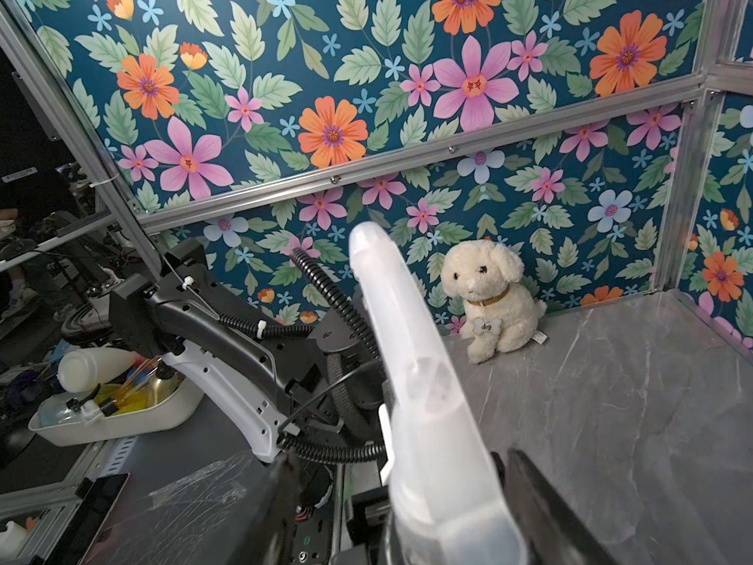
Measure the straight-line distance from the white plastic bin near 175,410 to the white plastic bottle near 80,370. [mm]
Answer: Straight line: 221 mm.
